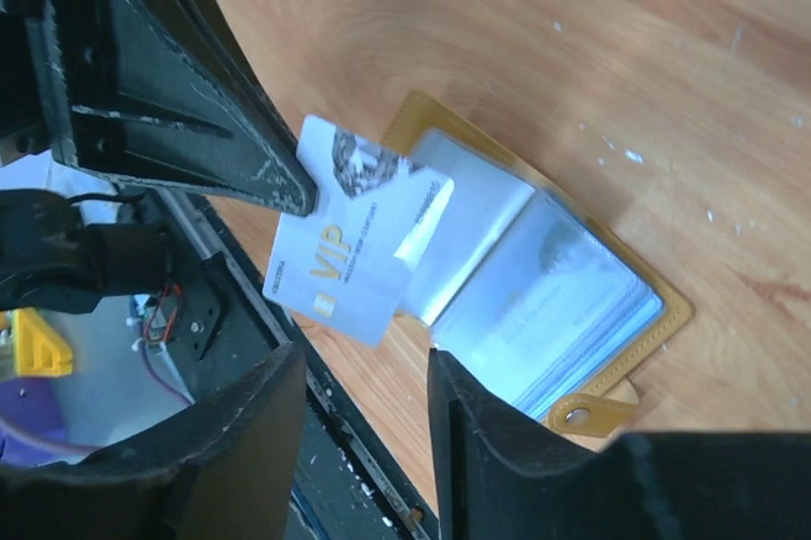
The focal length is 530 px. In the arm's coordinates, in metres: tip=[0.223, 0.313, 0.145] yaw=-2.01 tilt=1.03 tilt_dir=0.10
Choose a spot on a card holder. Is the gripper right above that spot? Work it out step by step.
Card holder: pixel (588, 412)
Spot straight below the gripper: (543, 322)
Gap right in the image ≈ 0.023 m
Gap up in the image ≈ -0.035 m
Image right, in the arm's axes = (cos(yaw), sin(yaw)) = (cos(-2.01), sin(-2.01)) = (-0.425, -0.905)
Image up, in the arm's axes = (-sin(yaw), cos(yaw)) = (0.905, -0.425)
Move = gap right * image right + gap up * image up = 0.023 * (-0.425, -0.905) + (-0.035) * (0.905, -0.425) = (-0.041, -0.006) m
New position = tip + move = (0.223, 0.313) + (-0.041, -0.006) = (0.182, 0.307) m
Distance to move = sqrt((-0.041)^2 + (-0.006)^2) = 0.041 m
Lined up (within 0.02 m)? 0.041 >= 0.02, so no
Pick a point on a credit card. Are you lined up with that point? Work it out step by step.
Credit card: pixel (349, 249)
Spot straight below the gripper: (543, 322)
Gap right in the image ≈ -0.036 m
Gap up in the image ≈ 0.032 m
Image right, in the arm's axes = (cos(yaw), sin(yaw)) = (cos(-2.01), sin(-2.01)) = (-0.425, -0.905)
Image up, in the arm's axes = (-sin(yaw), cos(yaw)) = (0.905, -0.425)
Move = gap right * image right + gap up * image up = -0.036 * (-0.425, -0.905) + 0.032 * (0.905, -0.425) = (0.044, 0.019) m
New position = tip + move = (0.223, 0.313) + (0.044, 0.019) = (0.267, 0.332) m
Distance to move = sqrt(0.044^2 + 0.019^2) = 0.048 m
Lined up (within 0.02 m)? 0.048 >= 0.02, so no
